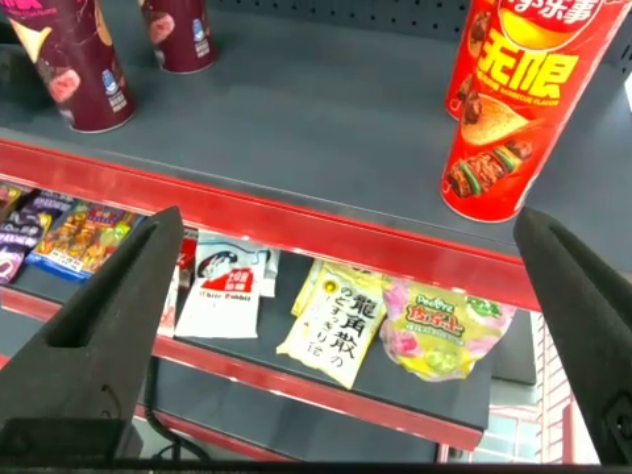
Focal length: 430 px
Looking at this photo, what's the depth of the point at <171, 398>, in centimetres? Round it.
103 cm
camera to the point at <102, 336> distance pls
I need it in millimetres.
79 mm
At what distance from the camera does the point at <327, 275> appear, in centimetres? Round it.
75 cm
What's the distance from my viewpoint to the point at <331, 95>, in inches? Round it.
17 in
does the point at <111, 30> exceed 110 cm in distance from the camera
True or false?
false
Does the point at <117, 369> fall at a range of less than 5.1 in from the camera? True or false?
true
